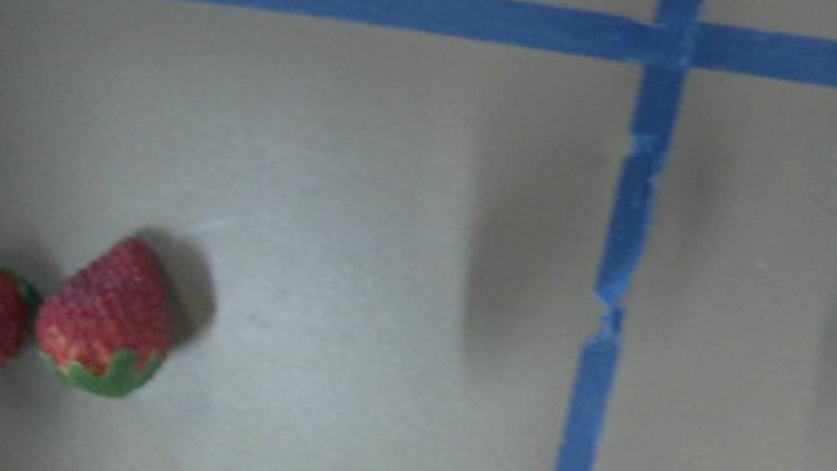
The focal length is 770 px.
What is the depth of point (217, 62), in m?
0.188
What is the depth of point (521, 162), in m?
0.185
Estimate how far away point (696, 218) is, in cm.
18.5
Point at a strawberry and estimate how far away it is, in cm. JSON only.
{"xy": [104, 332], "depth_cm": 18.3}
